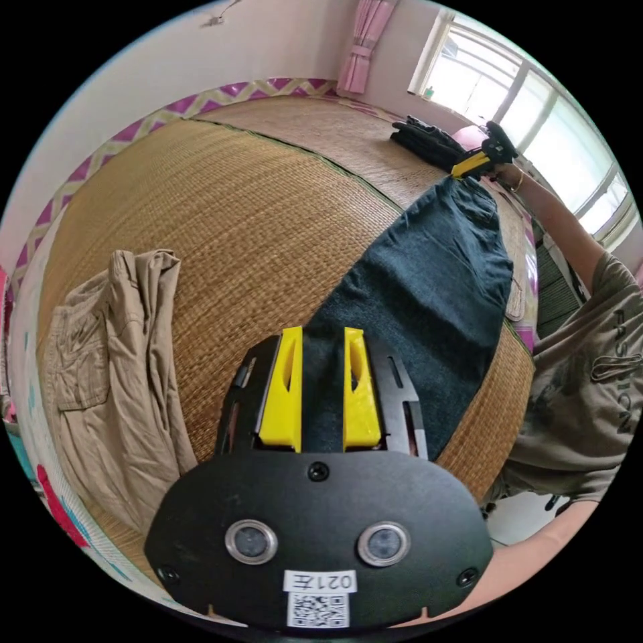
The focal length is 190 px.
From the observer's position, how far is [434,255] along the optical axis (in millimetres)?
341

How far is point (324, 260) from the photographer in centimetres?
30.9

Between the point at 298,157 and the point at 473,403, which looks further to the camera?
the point at 298,157

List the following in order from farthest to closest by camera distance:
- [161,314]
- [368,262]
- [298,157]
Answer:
[298,157]
[368,262]
[161,314]

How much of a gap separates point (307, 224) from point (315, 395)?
1.006 ft

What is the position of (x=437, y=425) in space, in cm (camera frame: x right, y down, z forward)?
(16.8, 14.8, 23.0)

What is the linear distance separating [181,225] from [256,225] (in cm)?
17.5

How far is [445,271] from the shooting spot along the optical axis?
0.331 metres

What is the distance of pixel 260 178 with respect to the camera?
1.219 feet

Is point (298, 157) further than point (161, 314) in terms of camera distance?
Yes

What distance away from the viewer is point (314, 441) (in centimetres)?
21.2

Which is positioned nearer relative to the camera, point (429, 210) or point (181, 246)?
point (181, 246)

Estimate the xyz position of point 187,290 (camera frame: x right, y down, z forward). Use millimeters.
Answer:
(-221, -58, 253)

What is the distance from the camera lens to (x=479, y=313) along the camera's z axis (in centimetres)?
30.9

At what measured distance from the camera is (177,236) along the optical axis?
0.285 m

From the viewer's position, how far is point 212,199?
12.94 inches

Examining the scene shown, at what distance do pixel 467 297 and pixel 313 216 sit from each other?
35.4cm

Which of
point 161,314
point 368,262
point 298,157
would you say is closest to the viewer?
point 161,314

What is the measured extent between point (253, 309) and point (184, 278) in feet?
0.472

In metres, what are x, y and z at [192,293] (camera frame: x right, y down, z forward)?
(-0.209, -0.052, 0.253)

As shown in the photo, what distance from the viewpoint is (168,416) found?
0.181 m

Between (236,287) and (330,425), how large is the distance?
240 mm

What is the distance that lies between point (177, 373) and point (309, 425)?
19.8 cm
